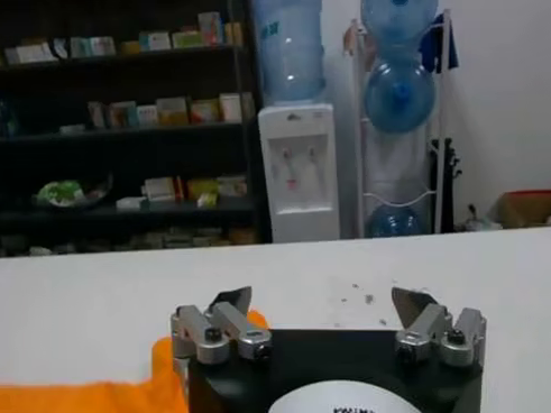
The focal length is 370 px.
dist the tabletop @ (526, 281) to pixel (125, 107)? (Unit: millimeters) Best guess: 1839 mm.
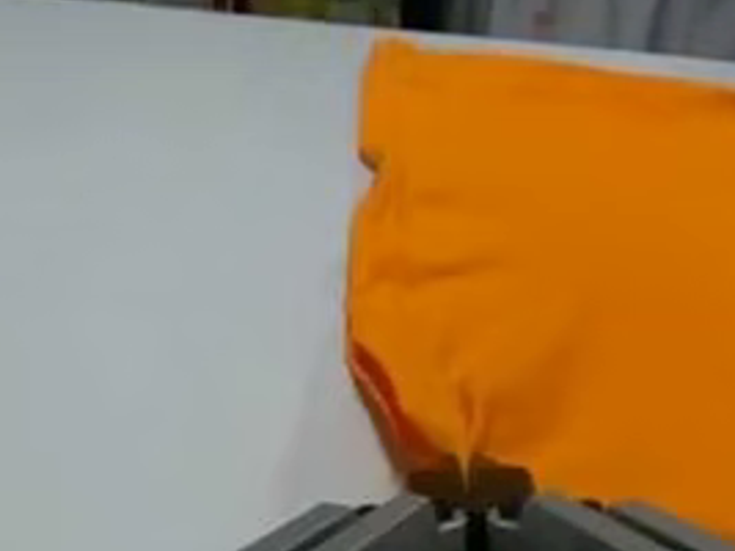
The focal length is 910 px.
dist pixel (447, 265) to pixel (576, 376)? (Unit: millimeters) Best guess: 75 mm.
